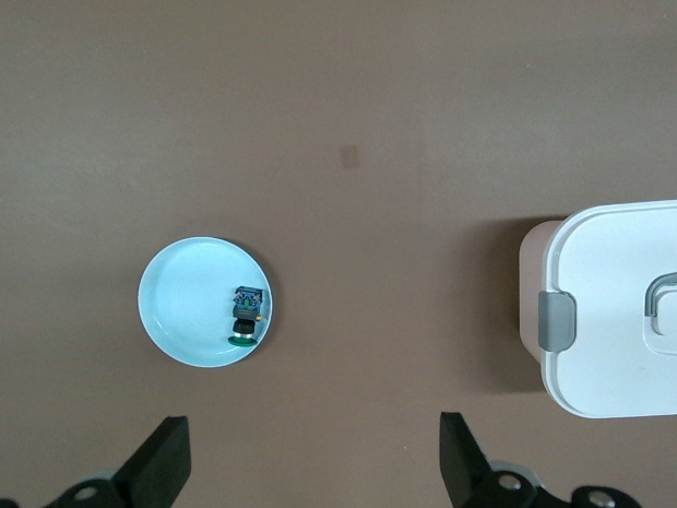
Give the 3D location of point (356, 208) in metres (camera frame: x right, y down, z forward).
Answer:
(0.025, -0.063, 0.585)

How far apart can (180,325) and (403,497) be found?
42.6 centimetres

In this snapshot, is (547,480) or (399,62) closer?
(399,62)

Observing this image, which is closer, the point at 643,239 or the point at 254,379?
the point at 643,239

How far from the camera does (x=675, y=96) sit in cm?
56.3

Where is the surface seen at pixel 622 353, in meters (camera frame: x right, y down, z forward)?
(0.305, 0.106, 0.444)

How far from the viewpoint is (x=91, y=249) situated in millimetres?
596

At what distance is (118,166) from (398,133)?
1.258 ft

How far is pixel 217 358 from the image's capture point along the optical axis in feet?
1.976

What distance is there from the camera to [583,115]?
0.566 metres

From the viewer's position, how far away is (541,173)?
0.576m

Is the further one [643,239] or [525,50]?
[525,50]

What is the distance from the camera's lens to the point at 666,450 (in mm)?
624

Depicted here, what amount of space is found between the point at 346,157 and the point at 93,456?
1.910 feet

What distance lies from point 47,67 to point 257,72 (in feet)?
0.912

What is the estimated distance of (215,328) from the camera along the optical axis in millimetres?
606

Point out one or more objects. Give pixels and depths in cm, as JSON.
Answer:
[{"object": "pale blue plate", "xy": [176, 312], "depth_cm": 60.4}, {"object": "box", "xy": [615, 312], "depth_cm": 43.8}]

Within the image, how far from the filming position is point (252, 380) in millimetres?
617
